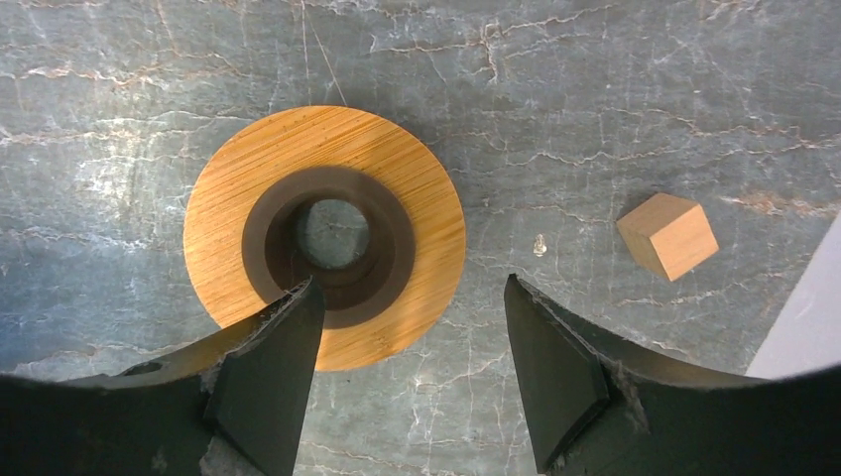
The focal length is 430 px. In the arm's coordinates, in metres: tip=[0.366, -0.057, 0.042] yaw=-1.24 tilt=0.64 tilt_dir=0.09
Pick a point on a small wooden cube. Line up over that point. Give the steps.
Small wooden cube: pixel (663, 230)
Going straight down, the gripper lands at: (409, 276)
Gap right in the image ≈ 0.105 m
Gap up in the image ≈ 0.013 m
Image right, in the arm's axes = (cos(yaw), sin(yaw)) = (cos(-1.24), sin(-1.24)) = (0.325, -0.946)
Image up, in the arm's axes = (-sin(yaw), cos(yaw)) = (0.946, 0.325)
Move = gap right · image right + gap up · image up = 0.105 · (0.325, -0.946) + 0.013 · (0.946, 0.325) = (0.046, -0.095) m
New position = tip + move = (0.366, -0.057) + (0.046, -0.095) = (0.412, -0.152) m
Distance to move = √(0.046² + (-0.095)²) = 0.106 m
Lined up already (within 0.02 m)? 0.106 ≥ 0.02, so no
